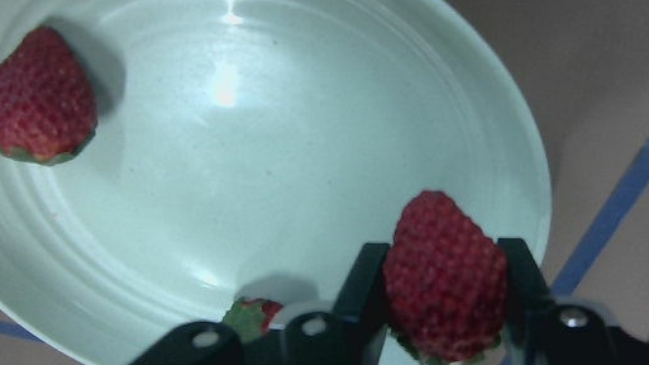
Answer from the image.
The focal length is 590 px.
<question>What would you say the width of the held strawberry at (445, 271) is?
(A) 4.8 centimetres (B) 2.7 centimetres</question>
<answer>(B)</answer>
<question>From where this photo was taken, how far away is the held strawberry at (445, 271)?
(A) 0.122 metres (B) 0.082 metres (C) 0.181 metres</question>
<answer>(A)</answer>
